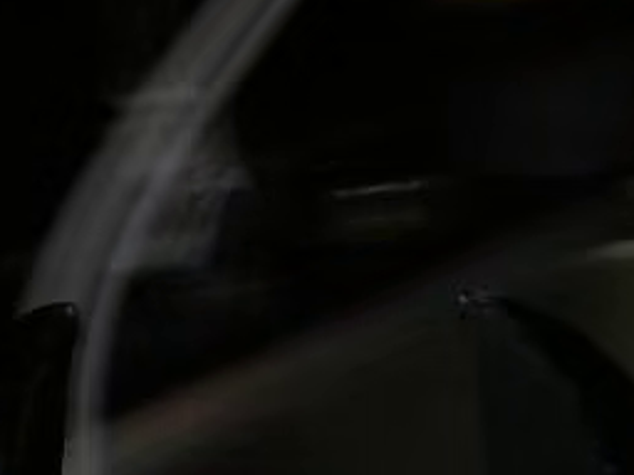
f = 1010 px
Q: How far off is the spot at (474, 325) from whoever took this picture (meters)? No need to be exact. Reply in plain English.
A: The spot at (474, 325) appears at a camera distance of 0.11 meters.
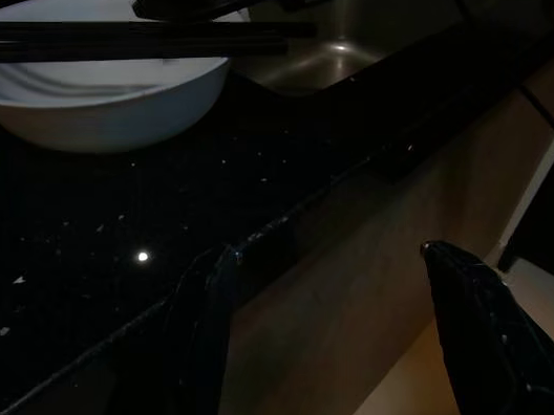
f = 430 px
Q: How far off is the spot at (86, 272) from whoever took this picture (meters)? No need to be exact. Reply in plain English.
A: The spot at (86, 272) appears at a camera distance of 0.17 meters.
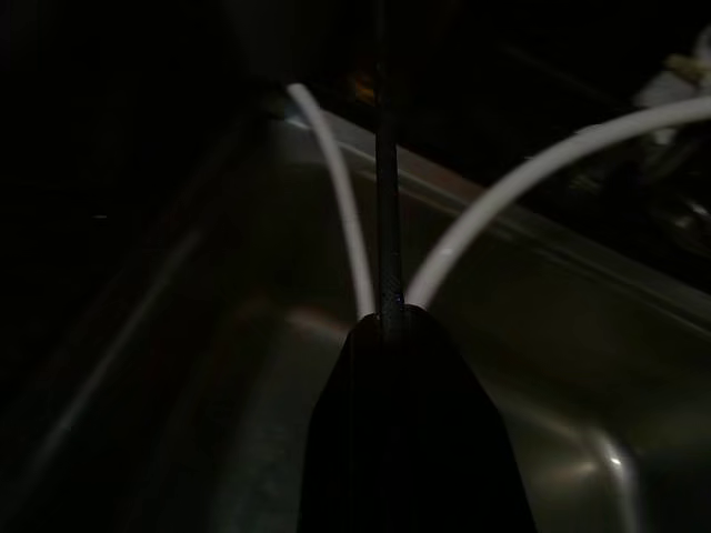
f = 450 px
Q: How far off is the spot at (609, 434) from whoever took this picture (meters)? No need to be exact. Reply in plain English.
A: The spot at (609, 434) appears at a camera distance of 0.47 meters.
